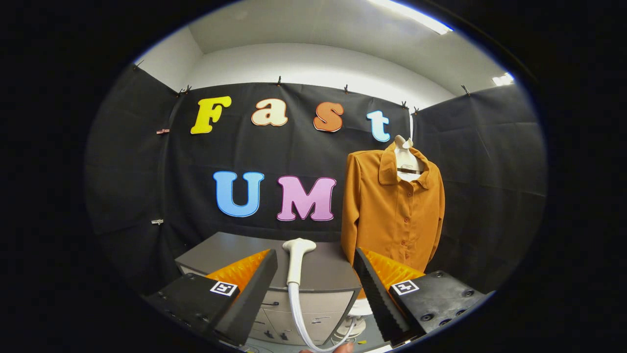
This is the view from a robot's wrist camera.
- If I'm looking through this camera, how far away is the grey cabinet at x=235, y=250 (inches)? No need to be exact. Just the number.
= 19
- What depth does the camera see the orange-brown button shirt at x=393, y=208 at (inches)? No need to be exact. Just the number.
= 19
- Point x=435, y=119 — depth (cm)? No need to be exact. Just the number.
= 95
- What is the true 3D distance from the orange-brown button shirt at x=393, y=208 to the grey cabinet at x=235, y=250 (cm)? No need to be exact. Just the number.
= 59
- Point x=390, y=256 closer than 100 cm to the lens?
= yes
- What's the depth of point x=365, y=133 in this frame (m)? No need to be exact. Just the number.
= 1.10
